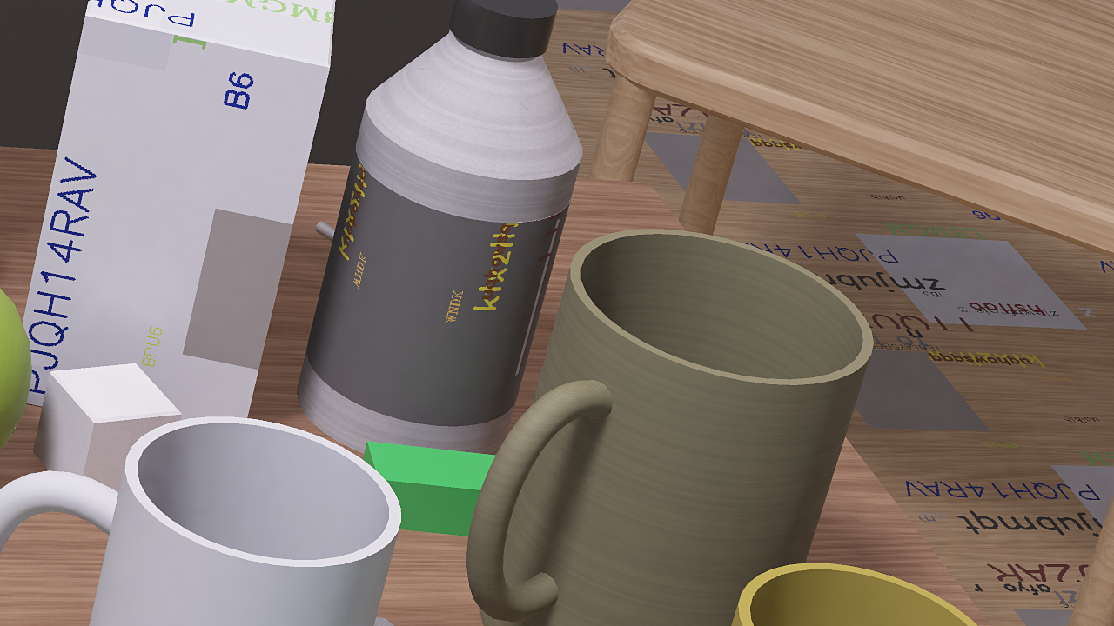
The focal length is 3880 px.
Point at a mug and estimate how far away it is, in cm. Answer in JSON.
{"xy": [667, 437], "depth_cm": 104.1}
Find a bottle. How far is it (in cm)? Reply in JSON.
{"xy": [445, 240], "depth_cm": 114.0}
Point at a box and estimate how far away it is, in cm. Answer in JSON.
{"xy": [177, 193], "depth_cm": 112.0}
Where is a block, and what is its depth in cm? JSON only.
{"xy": [98, 420], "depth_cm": 109.6}
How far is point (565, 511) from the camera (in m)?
1.064
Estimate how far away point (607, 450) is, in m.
1.050
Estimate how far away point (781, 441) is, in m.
1.045
